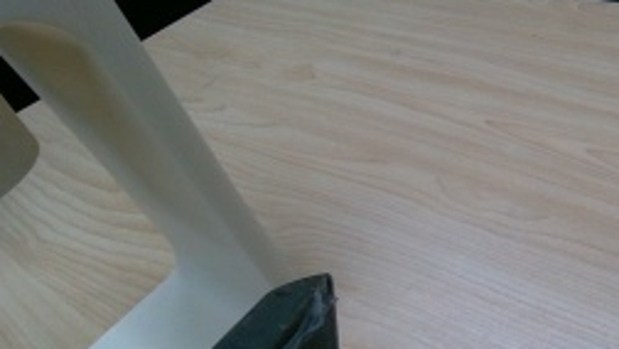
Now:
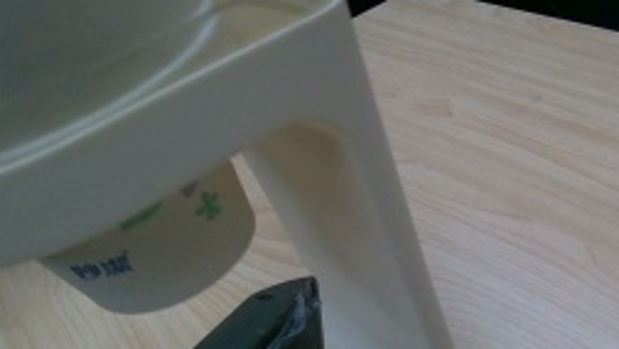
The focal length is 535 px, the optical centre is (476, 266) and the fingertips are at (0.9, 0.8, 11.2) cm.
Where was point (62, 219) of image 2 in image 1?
out of view
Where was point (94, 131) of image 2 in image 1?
out of view
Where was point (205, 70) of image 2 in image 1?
out of view
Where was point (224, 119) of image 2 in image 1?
out of view
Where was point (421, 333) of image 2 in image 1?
[243, 252]
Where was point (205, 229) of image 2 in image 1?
out of view
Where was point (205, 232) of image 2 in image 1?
out of view
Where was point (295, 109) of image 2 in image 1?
[2, 5]
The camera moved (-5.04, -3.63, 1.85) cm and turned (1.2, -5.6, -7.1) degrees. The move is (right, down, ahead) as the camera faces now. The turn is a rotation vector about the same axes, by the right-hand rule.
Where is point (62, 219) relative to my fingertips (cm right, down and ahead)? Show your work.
In image 1: out of view, so can't triangulate
Depth by eye: about 10.0 cm
Right of the camera = (x - centre x) * depth / focal length = (62 - 476) * 10.0 / 535 = -7.7 cm
Down from the camera = (y - centre y) * depth / focal length = (219 - 266) * 10.0 / 535 = -0.9 cm
From the fingertips = (right, down, depth) - fingertips = (-7.7, -0.9, 10.0) - (0.9, 0.8, 11.2) = (-8.6, -1.7, -1.2) cm
Between the fingers? no
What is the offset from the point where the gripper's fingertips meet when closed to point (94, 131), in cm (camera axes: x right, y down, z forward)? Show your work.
In image 1: out of view, so can't triangulate
Depth by eye: about 9.7 cm
Right of the camera = (x - centre x) * depth / focal length = (94 - 476) * 9.7 / 535 = -6.9 cm
Down from the camera = (y - centre y) * depth / focal length = (131 - 266) * 9.7 / 535 = -2.4 cm
From the fingertips = (right, down, depth) - fingertips = (-6.9, -2.4, 9.7) - (0.9, 0.8, 11.2) = (-7.8, -3.2, -1.5) cm
Between the fingers? no
